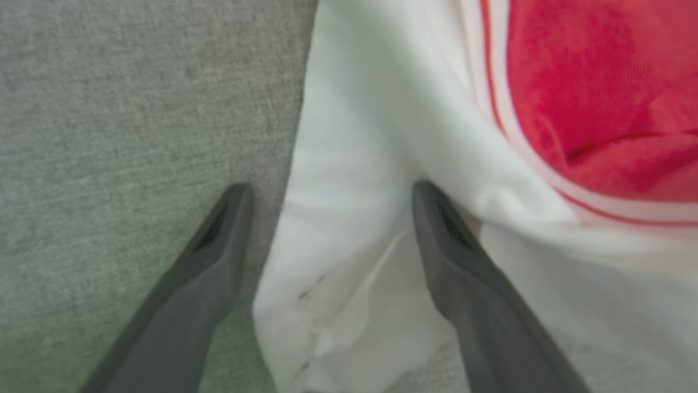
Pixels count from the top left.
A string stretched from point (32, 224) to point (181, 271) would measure 3.6 centimeters.
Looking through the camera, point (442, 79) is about 8.0 centimeters away.
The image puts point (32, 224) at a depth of 8.0 centimeters.
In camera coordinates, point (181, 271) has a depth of 7.5 centimeters.
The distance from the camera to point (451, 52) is 8.3 centimeters.
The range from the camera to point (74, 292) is 8.5 centimeters.
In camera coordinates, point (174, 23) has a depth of 7.9 centimeters.
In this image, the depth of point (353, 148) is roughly 9.3 centimeters.
